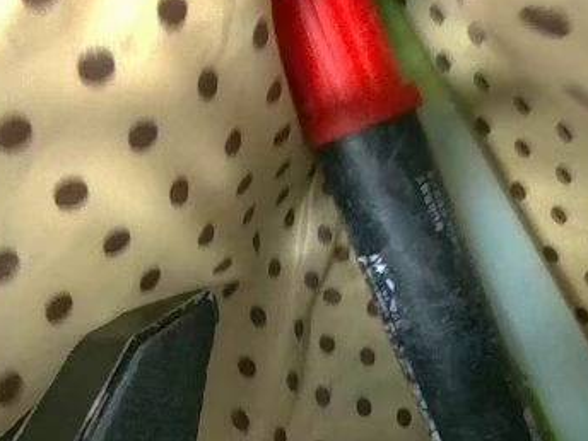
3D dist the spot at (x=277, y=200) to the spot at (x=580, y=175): 2 inches
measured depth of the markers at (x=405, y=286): 4 inches
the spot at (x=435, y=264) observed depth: 4 inches
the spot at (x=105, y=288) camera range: 4 inches
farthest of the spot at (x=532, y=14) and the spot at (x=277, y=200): the spot at (x=277, y=200)
